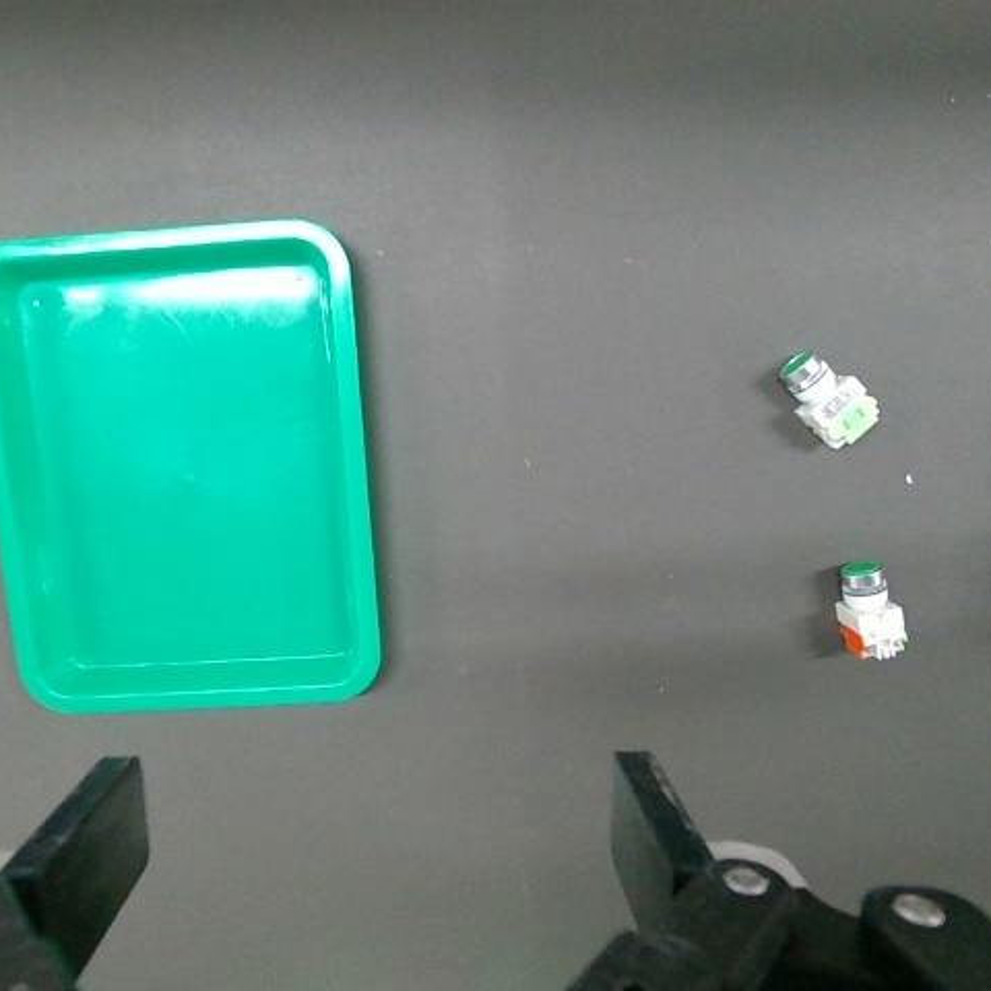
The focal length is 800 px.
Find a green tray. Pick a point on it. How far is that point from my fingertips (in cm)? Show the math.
Where the fingertips would meet: pixel (381, 806), depth ≈ 16.4 cm
Green tray: pixel (166, 382), depth ≈ 56.4 cm
Ahead = object depth − fingertip depth = 56.4 − 16.4 = 40.0 cm
Right of the fingertips ≈ -17.7 cm
Down from the fingertips ≈ -14.8 cm
Straight-line distance = √(ahead² + right² + down²) = √(40.0² + (-17.7)² + (-14.8)²) = 46.2 cm
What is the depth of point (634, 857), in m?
0.132
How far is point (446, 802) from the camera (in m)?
0.613
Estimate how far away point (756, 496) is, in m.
0.566
